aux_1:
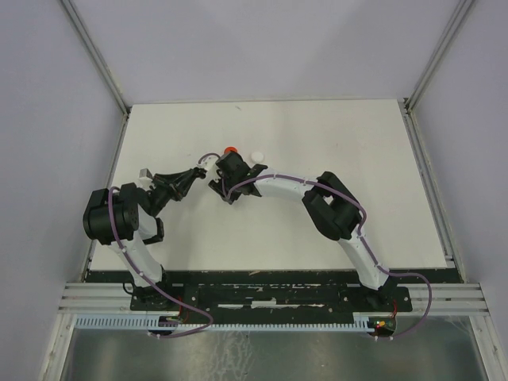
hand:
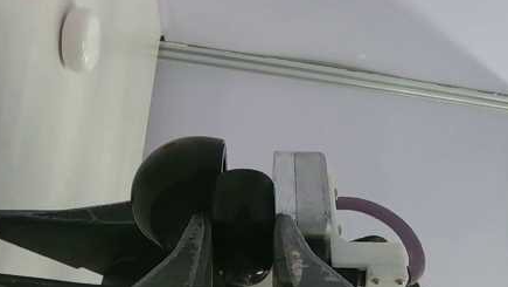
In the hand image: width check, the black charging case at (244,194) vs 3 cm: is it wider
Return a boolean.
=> false
